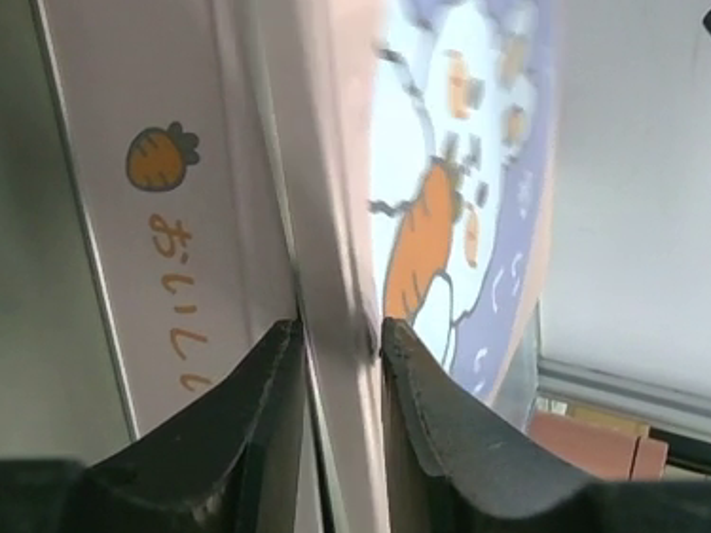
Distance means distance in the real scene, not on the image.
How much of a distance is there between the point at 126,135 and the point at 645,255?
54.2cm

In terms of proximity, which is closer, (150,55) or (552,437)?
(150,55)

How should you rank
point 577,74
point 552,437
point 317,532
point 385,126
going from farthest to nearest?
point 552,437
point 577,74
point 317,532
point 385,126

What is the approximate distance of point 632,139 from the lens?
0.52 meters

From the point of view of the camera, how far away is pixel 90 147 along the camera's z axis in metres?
0.14

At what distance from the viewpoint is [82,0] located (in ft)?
0.41

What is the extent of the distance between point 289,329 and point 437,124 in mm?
58

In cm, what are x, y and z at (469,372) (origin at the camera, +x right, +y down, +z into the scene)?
(3.2, 3.0, 21.4)

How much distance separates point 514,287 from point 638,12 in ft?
0.90

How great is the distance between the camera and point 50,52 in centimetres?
13.5

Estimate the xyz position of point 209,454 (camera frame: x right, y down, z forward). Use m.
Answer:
(-0.016, 0.020, 0.080)

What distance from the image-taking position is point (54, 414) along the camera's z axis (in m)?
0.16

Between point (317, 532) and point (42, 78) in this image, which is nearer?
point (42, 78)

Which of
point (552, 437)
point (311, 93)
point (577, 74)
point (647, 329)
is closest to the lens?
point (311, 93)

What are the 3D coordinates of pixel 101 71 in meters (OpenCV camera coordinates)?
(-0.046, -0.035, 0.131)

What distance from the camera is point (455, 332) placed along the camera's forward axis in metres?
0.20

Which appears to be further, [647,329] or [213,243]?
[647,329]

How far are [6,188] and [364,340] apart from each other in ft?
0.24

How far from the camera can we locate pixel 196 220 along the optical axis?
0.457 ft

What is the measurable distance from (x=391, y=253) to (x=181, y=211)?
42 mm

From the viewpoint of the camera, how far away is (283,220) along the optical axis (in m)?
0.13

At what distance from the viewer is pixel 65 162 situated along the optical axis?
0.15 m
